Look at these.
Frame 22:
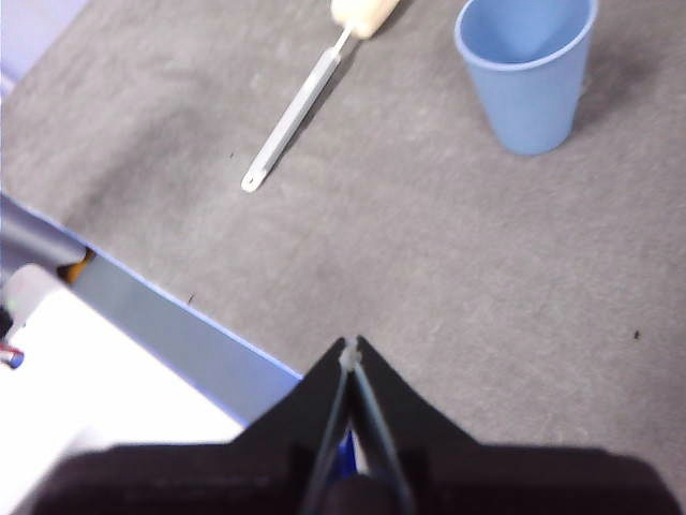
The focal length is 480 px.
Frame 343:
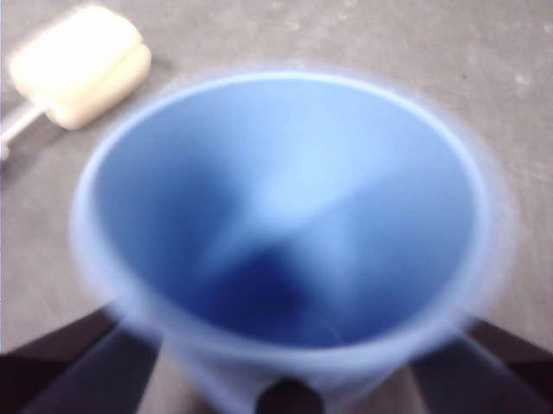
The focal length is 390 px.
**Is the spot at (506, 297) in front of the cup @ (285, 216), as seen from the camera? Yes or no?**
no

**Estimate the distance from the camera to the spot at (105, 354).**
2.9 in

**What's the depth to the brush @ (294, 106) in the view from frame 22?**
18.7 in

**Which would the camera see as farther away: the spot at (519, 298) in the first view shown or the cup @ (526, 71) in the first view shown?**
the spot at (519, 298) in the first view shown

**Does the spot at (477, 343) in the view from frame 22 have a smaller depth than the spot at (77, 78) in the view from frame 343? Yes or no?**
no

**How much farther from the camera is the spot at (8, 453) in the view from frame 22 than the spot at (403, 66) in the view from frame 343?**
6.3 in

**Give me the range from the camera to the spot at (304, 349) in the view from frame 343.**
4.1 in

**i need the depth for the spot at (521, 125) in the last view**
9.5 in

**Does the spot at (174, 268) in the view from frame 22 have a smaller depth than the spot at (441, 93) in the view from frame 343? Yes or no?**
no

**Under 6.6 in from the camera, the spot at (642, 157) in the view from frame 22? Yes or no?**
no

